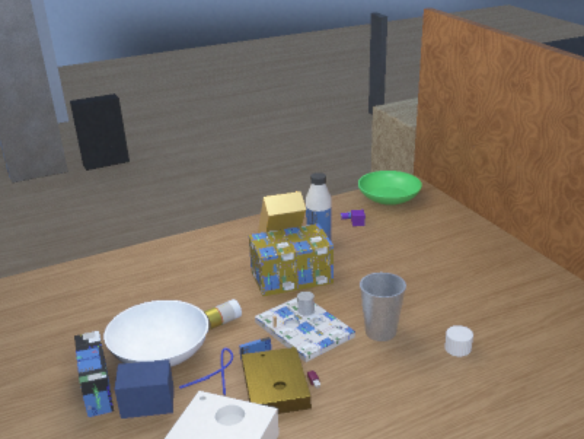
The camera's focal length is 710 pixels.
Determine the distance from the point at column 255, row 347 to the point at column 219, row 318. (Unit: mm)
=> 103
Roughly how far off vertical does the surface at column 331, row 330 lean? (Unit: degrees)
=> 89
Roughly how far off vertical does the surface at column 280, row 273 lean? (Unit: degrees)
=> 0
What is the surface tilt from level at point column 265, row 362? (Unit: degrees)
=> 0
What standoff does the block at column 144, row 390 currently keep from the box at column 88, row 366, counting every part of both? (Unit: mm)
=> 11
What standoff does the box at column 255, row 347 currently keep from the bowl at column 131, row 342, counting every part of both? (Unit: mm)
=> 55
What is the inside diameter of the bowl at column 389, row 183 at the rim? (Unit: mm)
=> 138
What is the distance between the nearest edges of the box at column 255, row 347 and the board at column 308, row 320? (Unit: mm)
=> 26
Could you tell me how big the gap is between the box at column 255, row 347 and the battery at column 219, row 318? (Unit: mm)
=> 89
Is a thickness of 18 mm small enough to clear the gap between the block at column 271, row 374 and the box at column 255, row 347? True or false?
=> false
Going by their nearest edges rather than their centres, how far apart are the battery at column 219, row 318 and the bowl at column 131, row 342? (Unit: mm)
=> 14
